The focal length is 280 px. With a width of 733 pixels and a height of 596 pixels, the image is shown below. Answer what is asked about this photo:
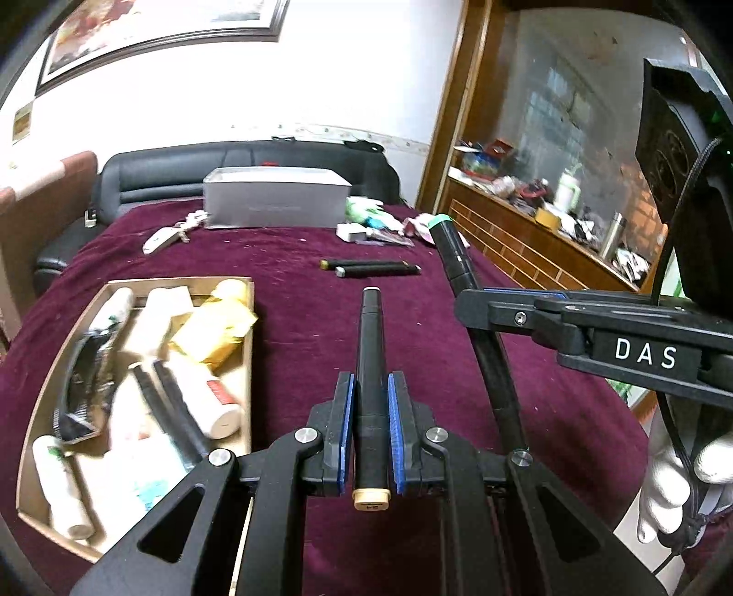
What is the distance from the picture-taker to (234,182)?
429 mm

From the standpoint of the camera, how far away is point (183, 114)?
1060 mm

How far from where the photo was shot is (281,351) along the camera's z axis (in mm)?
274

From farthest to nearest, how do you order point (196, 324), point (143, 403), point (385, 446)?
point (196, 324), point (143, 403), point (385, 446)

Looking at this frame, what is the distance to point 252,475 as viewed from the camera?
0.065 metres

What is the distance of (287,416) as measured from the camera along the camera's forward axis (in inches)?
8.49

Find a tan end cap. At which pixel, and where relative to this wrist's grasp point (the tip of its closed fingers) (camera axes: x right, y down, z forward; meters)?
[371, 499], offset (0.001, 0.024, -0.058)

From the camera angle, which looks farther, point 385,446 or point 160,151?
point 160,151

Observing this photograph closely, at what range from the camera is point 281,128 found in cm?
136.7

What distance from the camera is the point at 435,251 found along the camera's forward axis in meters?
0.585

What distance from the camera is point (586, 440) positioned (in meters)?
0.232

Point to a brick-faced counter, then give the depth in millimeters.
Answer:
(527, 248), 978 millimeters

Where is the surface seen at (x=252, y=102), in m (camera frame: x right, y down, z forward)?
(-0.668, -1.204, 1.197)

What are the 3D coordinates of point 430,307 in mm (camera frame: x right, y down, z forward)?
(92, -4, 398)

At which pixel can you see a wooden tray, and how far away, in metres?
[249,330], 0.235 metres

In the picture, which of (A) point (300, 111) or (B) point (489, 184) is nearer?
(B) point (489, 184)

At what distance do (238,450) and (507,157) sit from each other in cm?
161.5

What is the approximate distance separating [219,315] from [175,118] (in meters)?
1.697

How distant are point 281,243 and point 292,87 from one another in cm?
144.0

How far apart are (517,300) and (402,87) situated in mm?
1968
